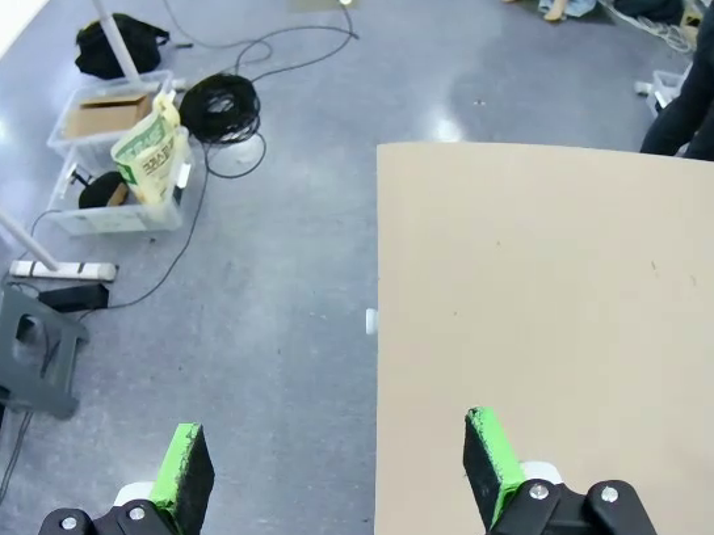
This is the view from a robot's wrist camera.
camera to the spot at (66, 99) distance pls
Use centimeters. 204.0 centimeters
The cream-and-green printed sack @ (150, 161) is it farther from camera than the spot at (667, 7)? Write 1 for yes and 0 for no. 0
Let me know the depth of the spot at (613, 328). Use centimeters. 44.2 centimeters
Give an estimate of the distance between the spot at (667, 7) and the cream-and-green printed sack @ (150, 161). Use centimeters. 265.3 centimeters
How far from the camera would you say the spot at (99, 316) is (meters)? 1.471 meters
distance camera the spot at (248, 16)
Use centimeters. 217.4 centimeters
